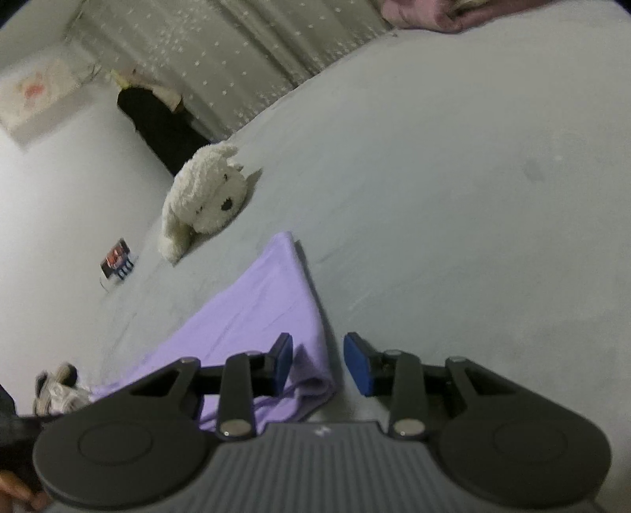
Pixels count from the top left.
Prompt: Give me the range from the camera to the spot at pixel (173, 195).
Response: About 0.422m

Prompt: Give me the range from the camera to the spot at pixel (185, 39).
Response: About 1.744m

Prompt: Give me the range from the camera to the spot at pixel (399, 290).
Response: About 0.166m

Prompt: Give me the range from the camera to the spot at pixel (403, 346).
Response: About 0.142m

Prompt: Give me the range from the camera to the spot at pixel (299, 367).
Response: About 0.149m

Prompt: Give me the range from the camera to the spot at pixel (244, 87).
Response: About 2.135m

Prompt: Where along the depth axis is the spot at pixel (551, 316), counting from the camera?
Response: About 0.099m

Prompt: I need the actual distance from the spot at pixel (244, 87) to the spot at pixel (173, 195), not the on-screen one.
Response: About 2.298m

